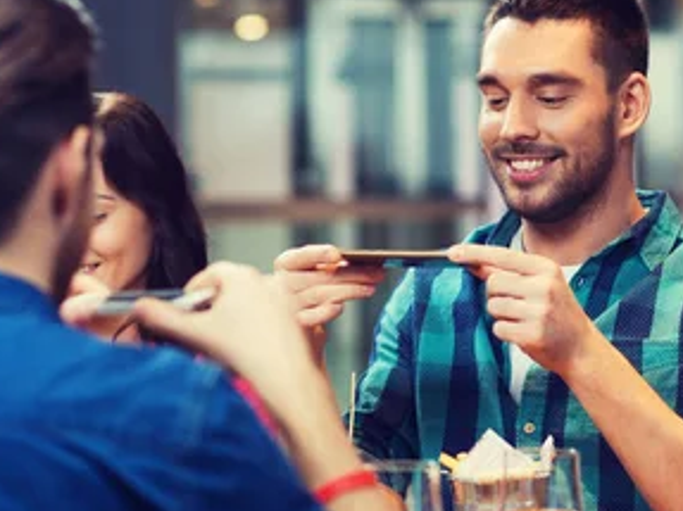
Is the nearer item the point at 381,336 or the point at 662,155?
the point at 381,336

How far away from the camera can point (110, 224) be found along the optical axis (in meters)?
3.04

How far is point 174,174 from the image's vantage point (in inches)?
122

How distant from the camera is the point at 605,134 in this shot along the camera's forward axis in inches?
126

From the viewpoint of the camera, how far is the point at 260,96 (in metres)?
12.2

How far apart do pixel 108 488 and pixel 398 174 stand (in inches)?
430

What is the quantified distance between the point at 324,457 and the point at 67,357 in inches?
10.6

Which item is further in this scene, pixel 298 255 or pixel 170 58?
pixel 170 58

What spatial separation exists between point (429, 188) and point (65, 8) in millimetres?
10856

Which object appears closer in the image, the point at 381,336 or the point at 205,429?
the point at 205,429

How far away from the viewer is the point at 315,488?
6.04 feet

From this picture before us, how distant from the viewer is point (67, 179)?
1.75 meters

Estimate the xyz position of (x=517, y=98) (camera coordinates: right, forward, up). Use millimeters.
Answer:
(256, 3203, 229)

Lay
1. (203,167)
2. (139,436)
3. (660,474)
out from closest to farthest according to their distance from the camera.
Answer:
(139,436), (660,474), (203,167)

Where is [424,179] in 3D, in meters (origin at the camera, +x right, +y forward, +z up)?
(0.47, 12.59, 0.43)

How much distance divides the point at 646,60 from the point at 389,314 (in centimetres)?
55

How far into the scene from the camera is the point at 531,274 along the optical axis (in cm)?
279

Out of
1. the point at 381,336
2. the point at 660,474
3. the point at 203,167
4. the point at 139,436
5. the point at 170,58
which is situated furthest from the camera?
the point at 203,167

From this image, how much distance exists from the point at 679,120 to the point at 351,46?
2222mm

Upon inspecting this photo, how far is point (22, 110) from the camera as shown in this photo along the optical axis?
67.4 inches

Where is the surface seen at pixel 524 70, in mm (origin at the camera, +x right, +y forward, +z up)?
(267, 3214, 271)

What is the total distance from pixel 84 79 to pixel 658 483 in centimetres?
127

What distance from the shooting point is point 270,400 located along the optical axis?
1875 millimetres
